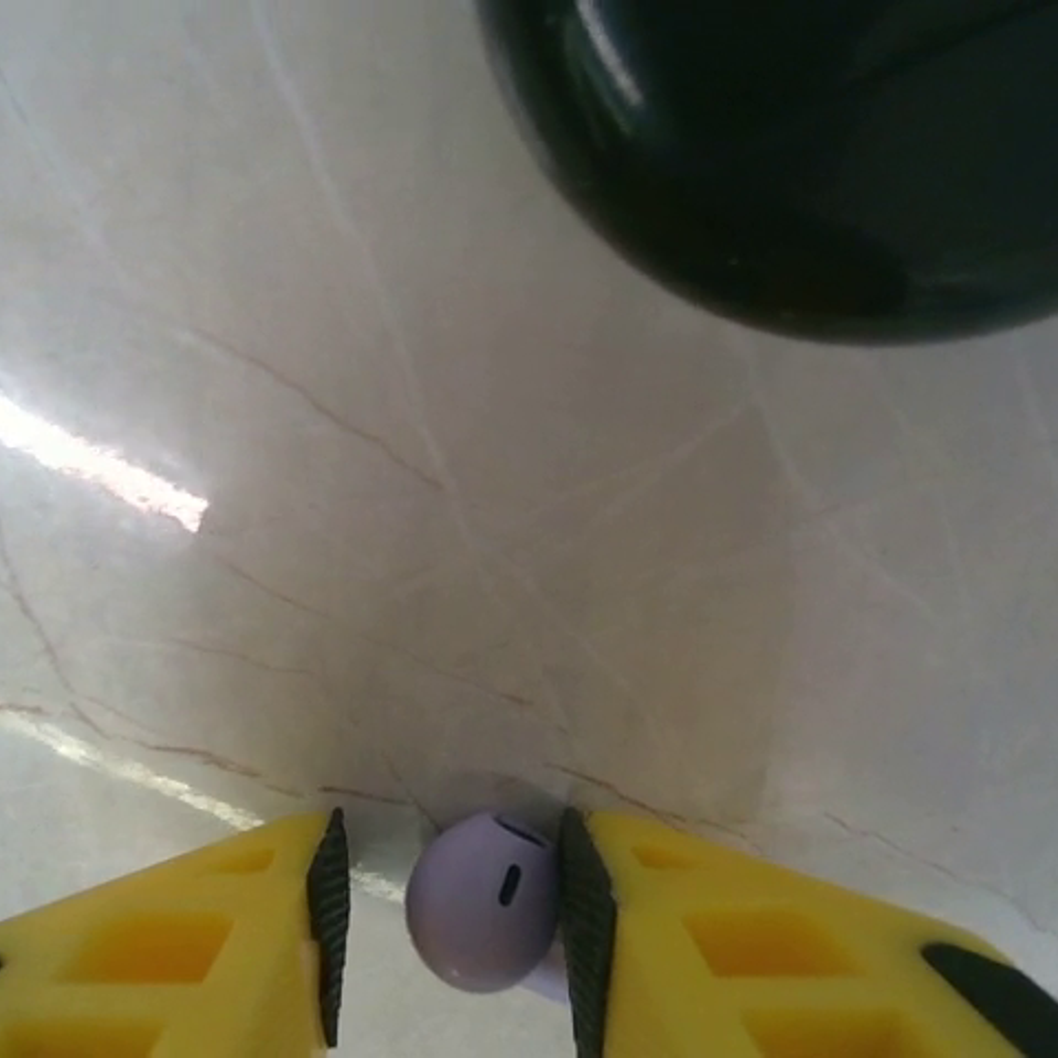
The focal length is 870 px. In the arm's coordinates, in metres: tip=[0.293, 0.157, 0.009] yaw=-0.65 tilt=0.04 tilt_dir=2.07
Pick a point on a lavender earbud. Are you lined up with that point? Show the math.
Lavender earbud: at (481, 893)
Going straight down, the gripper lands at: (453, 858)
Offset right in the picture ≈ 0.003 m
Offset up in the picture ≈ 0.005 m (measured in the arm's xy plane; from this camera angle, the point appears below the landing spot)
Picture right, in the arm's axes = (cos(yaw), sin(yaw)) = (cos(-0.65), sin(-0.65)) = (0.796, -0.605)
Picture up, in the arm's axes = (-sin(yaw), cos(yaw)) = (0.605, 0.796)
Move = offset right * picture right + offset up * picture up = 0.003 * (0.796, -0.605) + 0.005 * (0.605, 0.796) = (0.005, 0.002) m
Goal = tip + move = (0.293, 0.157) + (0.005, 0.002) = (0.298, 0.159) m
Distance to move = sqrt(0.005^2 + 0.002^2) = 0.005 m
Lined up (within 0.02 m)? 0.005 < 0.02, so yes
